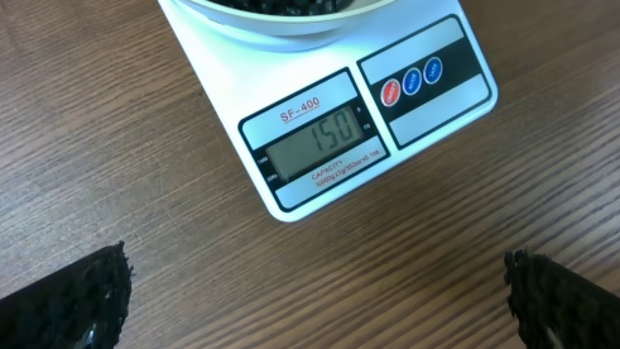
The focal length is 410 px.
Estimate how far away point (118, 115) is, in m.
0.23
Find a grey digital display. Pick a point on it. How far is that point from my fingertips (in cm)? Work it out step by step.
Where the fingertips would meet: pixel (325, 271), depth ≈ 9.5 cm
Grey digital display: pixel (332, 133), depth ≈ 22.5 cm
Forward = object depth - fingertip depth = 22.5 - 9.5 = 13.0 cm
Right of the fingertips ≈ 0.3 cm
Down from the fingertips ≈ -3.0 cm
Total distance = √(forward² + right² + down²) = √(13.0² + 0.3² + (-3.0)²) = 13.3 cm
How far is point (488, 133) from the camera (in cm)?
26.0
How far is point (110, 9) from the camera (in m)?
0.23
